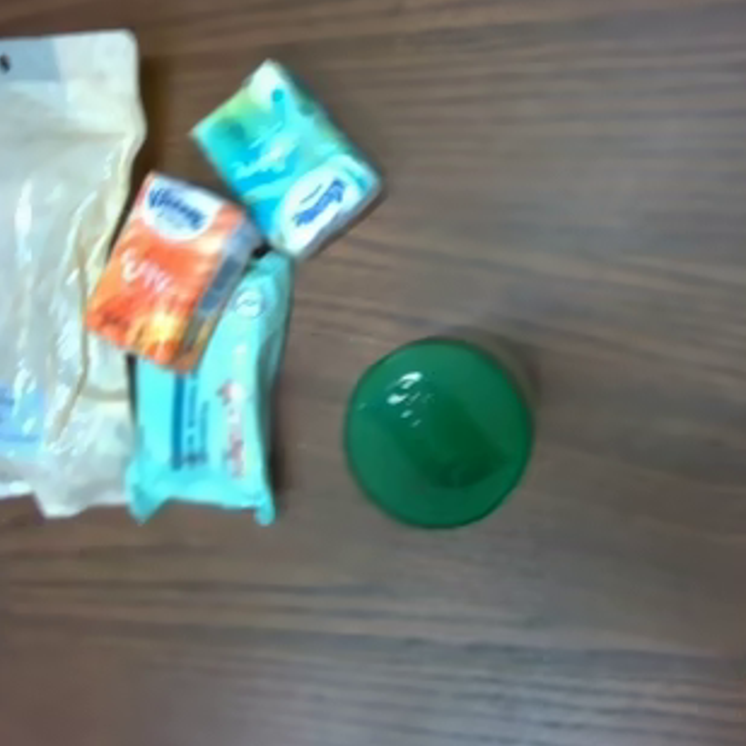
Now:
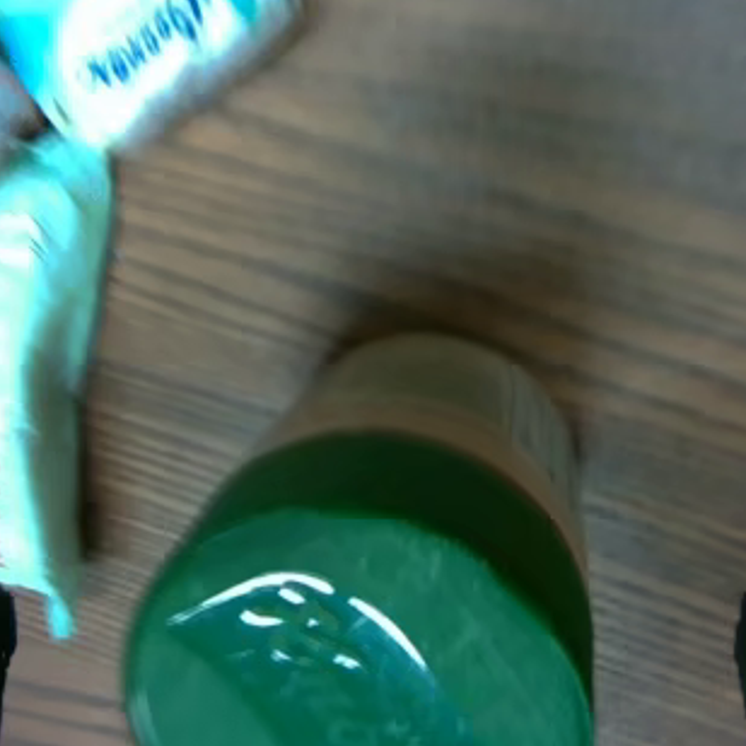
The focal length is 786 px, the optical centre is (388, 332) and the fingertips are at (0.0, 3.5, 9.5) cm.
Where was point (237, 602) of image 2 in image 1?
[387, 393]
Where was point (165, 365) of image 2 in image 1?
[317, 371]
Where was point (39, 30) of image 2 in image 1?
[272, 205]
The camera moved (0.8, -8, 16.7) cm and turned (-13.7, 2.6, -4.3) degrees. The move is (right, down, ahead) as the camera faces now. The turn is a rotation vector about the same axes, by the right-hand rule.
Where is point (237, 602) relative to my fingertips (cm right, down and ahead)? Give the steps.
In image 1: (387, 393)
Lens distortion: small
Corrected for the turn = (387, 393) rotated by (13.7, -2.6, 4.3) degrees = (353, 202)
Disparity in y = 202 - 602 = -400 px
Pixels from centre = 202 - 332 = -130 px
Depth = (focal length * move down - pixels from centre * move ahead) / disparity = (786 * (-8) - (-130) * 16.7) / (-400) = (-6288 - (-2171)) / (-400) = -4117 / (-400) = 10.3 cm
Right of the camera = (x - centre x) * depth / focal length = (237 - 388) * 10.3 / 786 = -2.0 cm
Down from the camera = (y - centre y) * depth / focal length = (602 - 332) * 10.3 / 786 = 3.5 cm
From the fingertips = (right, down, depth) - fingertips = (-2.0, 3.5, 10.3) - (0.0, 3.5, 9.5) = (-2.0, 0.0, 0.8) cm
Would closing now pinch that exact spot? maybe
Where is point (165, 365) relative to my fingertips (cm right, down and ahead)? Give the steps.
In image 1: (317, 371)
Lens distortion: small
Corrected for the turn = (317, 371) rotated by (13.7, -2.6, 4.3) degrees = (284, 174)
Disparity in y = 174 - 365 = -191 px
Pixels from centre = 174 - 332 = -158 px
Depth = (focal length * move down - pixels from centre * move ahead) / disparity = (786 * (-8) - (-158) * 16.7) / (-191) = (-6288 - (-2638.6)) / (-191) = -3649.4 / (-191) = 19.1 cm
Right of the camera = (x - centre x) * depth / focal length = (165 - 388) * 19.1 / 786 = -5.4 cm
Down from the camera = (y - centre y) * depth / focal length = (365 - 332) * 19.1 / 786 = 0.8 cm
From the fingertips = (right, down, depth) - fingertips = (-5.4, 0.8, 19.1) - (0.0, 3.5, 9.5) = (-5.4, -2.7, 9.6) cm
Would closing now pinch that exact spot? no
